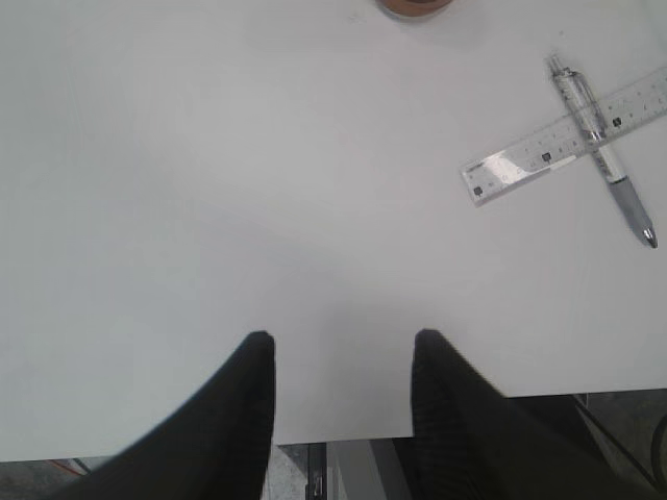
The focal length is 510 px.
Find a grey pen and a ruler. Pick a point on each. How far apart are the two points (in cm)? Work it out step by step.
Grey pen: pixel (570, 82), depth ≈ 34.1 cm
Ruler: pixel (633, 106), depth ≈ 34.5 cm
Difference in the image plane ≈ 4.6 cm
Depth difference = 34.5 - 34.1 = 0.4 cm
Distance = √(difference in the image plane² + depth difference²) = √(4.6² + 0.4²) = 4.6 cm
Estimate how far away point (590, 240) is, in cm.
35.9
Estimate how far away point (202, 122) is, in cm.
33.4
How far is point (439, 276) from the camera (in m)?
0.354
